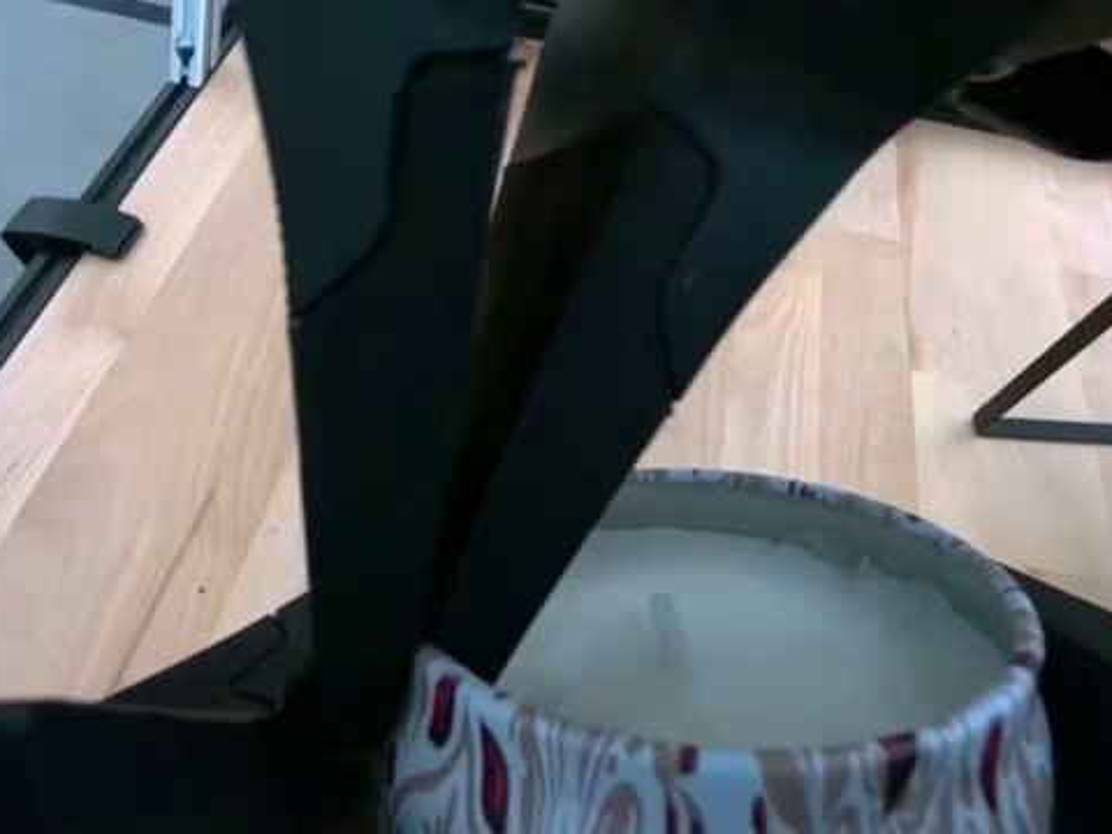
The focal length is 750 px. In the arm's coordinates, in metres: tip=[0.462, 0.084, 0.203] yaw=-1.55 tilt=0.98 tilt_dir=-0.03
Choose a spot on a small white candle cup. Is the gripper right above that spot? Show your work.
Small white candle cup: at (501, 767)
Spot straight below the gripper: (657, 548)
Offset right in the image ≈ -0.019 m
Offset up in the image ≈ -0.038 m
Image right, in the arm's axes = (cos(yaw), sin(yaw)) = (cos(-1.55), sin(-1.55)) = (0.021, -1.000)
Image up, in the arm's axes = (-sin(yaw), cos(yaw)) = (1.000, 0.021)
Move = offset right · image right + offset up · image up = -0.019 · (0.021, -1.000) + (-0.038) · (1.000, 0.021) = (-0.038, 0.018) m
New position = tip + move = (0.462, 0.084) + (-0.038, 0.018) = (0.424, 0.102) m
Distance to move = √((-0.038)² + 0.018²) = 0.042 m
Lined up (within 0.02 m)? 0.042 ≥ 0.02, so no
